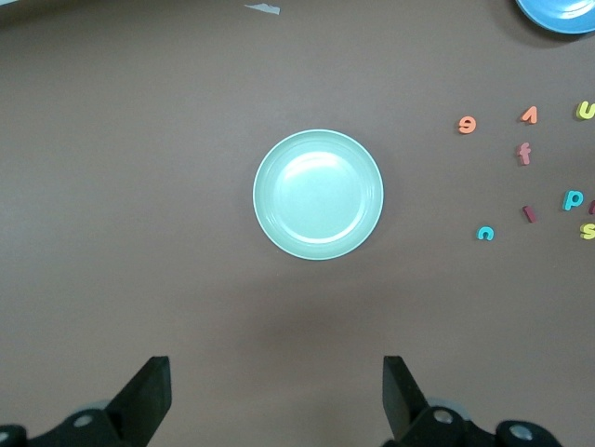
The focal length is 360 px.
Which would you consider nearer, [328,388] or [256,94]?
[256,94]

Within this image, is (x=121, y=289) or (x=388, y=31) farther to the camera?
(x=121, y=289)

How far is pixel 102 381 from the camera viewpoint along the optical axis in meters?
0.605

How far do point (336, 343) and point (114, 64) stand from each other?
1.842 ft

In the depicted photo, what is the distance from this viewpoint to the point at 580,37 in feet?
1.772

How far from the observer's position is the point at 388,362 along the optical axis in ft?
0.451

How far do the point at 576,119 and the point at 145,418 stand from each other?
685 millimetres

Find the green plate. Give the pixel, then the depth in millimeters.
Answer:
(318, 194), 563 millimeters

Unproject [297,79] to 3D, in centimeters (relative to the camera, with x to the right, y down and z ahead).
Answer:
(-0.4, -22.6, 55.0)

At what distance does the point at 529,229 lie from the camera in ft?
1.875

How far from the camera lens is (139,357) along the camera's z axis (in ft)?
1.969

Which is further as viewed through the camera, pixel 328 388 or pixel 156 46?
pixel 328 388

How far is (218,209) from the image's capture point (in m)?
0.573

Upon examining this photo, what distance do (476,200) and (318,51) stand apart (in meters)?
0.338

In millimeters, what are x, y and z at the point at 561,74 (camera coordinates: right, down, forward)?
(398, -233, 546)

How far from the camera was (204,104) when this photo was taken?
0.555m

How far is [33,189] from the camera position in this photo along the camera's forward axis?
0.572m

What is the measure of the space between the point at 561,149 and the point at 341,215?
359mm
